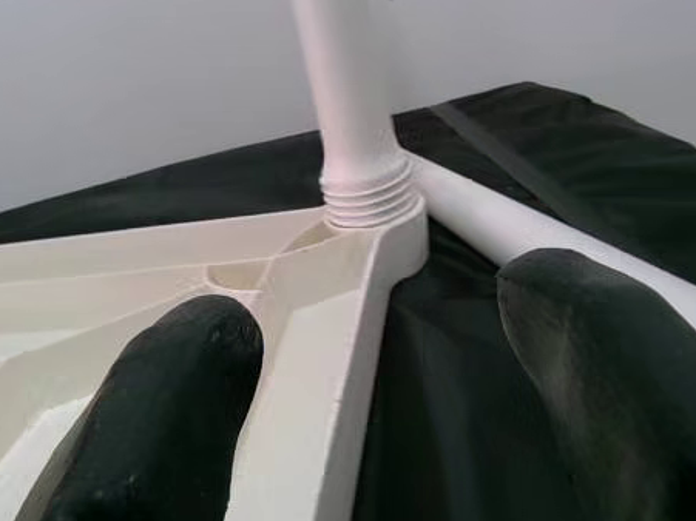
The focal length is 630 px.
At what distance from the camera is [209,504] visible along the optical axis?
0.07 m

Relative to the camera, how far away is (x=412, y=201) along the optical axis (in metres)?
0.30

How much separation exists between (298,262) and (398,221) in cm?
5.4

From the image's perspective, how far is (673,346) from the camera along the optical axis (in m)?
0.07

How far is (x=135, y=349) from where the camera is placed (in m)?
0.08

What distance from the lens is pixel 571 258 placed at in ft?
0.31

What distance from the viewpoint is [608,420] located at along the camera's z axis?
6.9 centimetres

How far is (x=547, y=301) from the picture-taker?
8.5 centimetres

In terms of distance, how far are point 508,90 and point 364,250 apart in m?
0.32

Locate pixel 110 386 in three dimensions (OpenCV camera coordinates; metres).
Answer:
(-0.028, 0.015, 0.072)

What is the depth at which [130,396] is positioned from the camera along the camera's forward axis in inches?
2.70

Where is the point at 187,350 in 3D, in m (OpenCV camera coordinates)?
(-0.020, 0.011, 0.078)

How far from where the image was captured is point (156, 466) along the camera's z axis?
0.06 meters

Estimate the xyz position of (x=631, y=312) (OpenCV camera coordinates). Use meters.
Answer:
(0.033, 0.006, 0.073)
